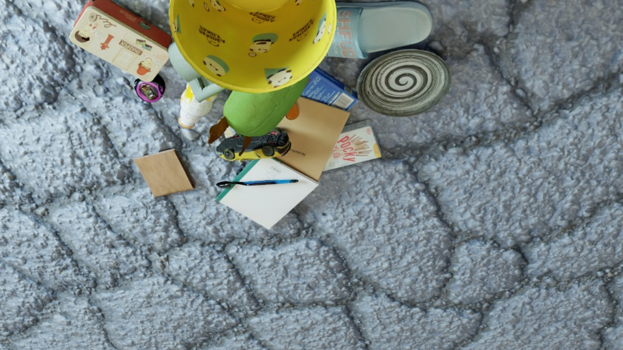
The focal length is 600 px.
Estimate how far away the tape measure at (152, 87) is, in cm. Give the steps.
Edges: (133, 87), (165, 87)
True span ~ 6.4 cm
Apparent span = 165 - 133 = 32 px
Distance from the camera = focal length * true span / apparent span = 600 * 6.4 / 32 = 120.0 cm
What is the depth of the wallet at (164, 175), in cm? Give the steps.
Edges: (134, 160), (193, 188)
True span ~ 14.5 cm
Apparent span = sqrt((193 - 134)**2 + (188 - 160)**2) = 65 px
Distance from the camera = focal length * true span / apparent span = 600 * 14.5 / 65 = 133.8 cm
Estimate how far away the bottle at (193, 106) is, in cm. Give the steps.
Edges: (180, 125), (216, 94)
True span ~ 9.5 cm
Apparent span = sqrt((216 - 180)**2 + (125 - 94)**2) = 48 px
Distance from the camera = focal length * true span / apparent span = 600 * 9.5 / 48 = 118.8 cm
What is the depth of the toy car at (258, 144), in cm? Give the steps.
Edges: (216, 152), (289, 140)
True span ~ 14.9 cm
Apparent span = sqrt((289 - 216)**2 + (152 - 140)**2) = 74 px
Distance from the camera = focal length * true span / apparent span = 600 * 14.9 / 74 = 120.8 cm
